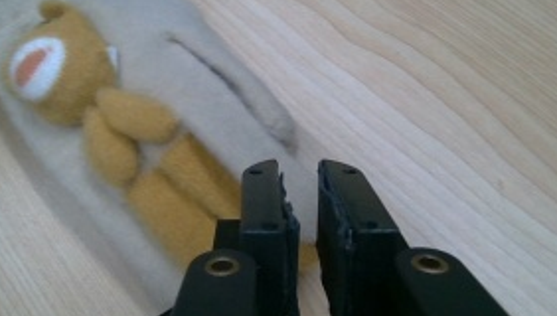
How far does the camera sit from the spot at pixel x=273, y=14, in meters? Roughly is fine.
0.22m
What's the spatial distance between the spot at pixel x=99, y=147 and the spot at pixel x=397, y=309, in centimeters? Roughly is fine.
12cm
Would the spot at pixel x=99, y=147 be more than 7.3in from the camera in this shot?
no
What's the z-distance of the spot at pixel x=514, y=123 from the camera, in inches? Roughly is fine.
8in
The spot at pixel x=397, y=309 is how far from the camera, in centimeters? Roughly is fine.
7cm
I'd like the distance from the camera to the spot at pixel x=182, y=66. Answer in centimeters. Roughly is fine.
16cm
